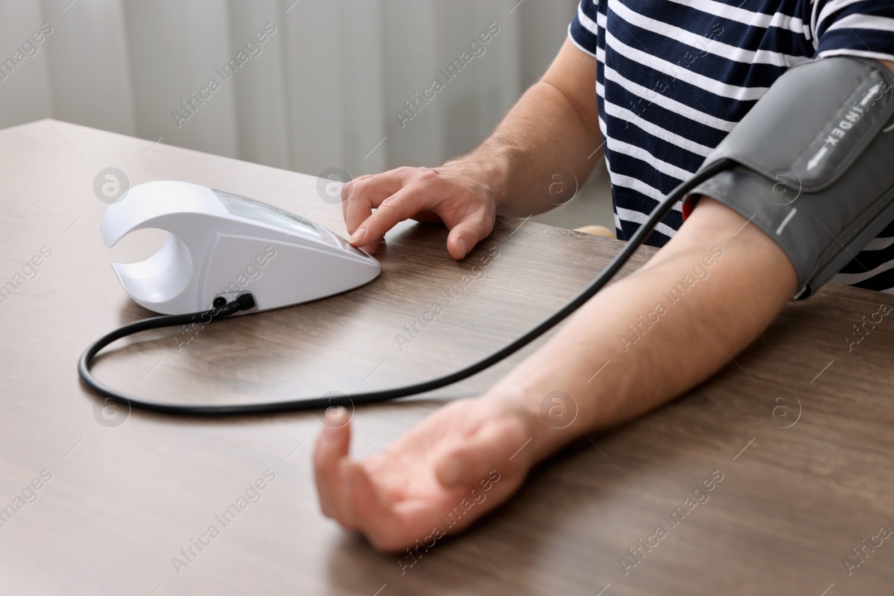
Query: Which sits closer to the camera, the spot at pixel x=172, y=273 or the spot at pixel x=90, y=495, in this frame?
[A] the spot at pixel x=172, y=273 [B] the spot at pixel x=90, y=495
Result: B
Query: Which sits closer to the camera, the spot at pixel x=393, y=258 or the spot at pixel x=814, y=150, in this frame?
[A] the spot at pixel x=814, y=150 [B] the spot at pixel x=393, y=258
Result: A
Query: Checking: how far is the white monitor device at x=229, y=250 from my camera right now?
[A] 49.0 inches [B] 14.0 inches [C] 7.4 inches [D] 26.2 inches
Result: D
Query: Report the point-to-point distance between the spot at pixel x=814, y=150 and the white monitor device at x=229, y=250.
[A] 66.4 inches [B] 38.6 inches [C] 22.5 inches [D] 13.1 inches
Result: D
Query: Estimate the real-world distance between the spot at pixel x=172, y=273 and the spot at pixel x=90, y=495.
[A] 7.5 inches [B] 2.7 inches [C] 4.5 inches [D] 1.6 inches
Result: A
